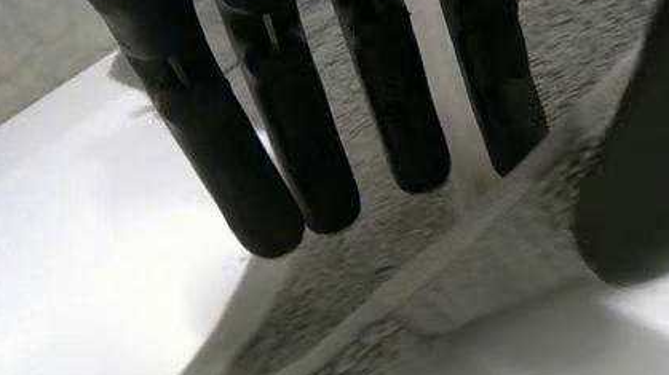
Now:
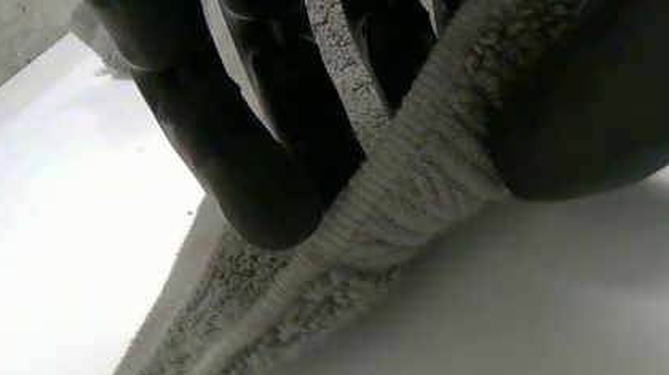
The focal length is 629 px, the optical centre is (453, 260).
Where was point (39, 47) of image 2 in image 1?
[81, 63]
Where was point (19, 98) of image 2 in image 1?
[62, 116]
